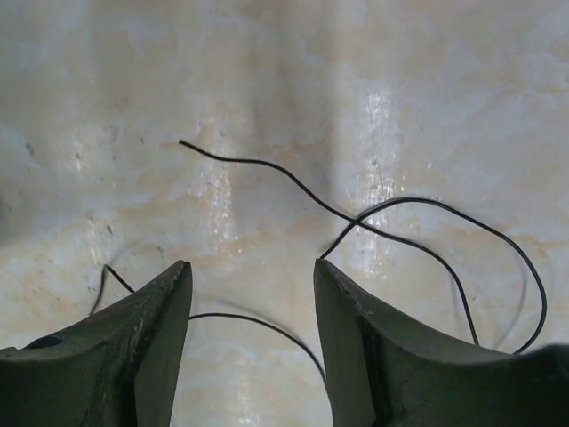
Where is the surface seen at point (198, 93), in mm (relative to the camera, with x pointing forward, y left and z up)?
(177, 40, 56)

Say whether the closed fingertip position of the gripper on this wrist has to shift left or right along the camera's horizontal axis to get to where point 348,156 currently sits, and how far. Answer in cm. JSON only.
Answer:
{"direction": "right", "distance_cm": 4.2}

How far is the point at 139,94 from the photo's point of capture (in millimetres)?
178

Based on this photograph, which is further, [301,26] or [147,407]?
[301,26]

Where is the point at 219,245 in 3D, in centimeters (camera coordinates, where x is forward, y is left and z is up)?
(20.1, 3.5, -1.7)

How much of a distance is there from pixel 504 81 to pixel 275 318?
0.520ft

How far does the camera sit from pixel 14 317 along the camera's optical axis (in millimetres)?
223

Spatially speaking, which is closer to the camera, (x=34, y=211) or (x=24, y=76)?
(x=24, y=76)

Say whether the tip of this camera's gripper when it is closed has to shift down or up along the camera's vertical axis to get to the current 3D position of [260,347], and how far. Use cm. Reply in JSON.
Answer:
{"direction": "down", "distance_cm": 5.6}

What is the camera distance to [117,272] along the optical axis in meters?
0.209

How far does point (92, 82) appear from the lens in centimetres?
17.7

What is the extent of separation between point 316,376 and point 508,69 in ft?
0.604

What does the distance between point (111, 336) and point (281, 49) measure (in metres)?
0.139

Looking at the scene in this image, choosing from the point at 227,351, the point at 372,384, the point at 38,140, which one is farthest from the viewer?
the point at 227,351

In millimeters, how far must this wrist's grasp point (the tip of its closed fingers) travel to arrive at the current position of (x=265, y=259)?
54

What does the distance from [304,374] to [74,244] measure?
151mm

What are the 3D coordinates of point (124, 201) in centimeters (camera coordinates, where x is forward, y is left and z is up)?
(19.6, 8.4, 0.6)

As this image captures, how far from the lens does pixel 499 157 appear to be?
0.592ft

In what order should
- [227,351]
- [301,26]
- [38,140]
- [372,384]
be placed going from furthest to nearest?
1. [227,351]
2. [38,140]
3. [301,26]
4. [372,384]

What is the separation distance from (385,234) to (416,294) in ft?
0.127

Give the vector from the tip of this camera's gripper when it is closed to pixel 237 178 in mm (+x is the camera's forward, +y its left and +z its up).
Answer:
(41, 11, 39)

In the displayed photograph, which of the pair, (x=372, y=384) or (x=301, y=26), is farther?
(x=301, y=26)

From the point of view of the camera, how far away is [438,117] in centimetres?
17.6

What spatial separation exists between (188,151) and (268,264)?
7.1 cm

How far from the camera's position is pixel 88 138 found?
0.609 feet

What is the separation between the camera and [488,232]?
192 millimetres

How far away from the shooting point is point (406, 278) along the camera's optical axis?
0.203 metres
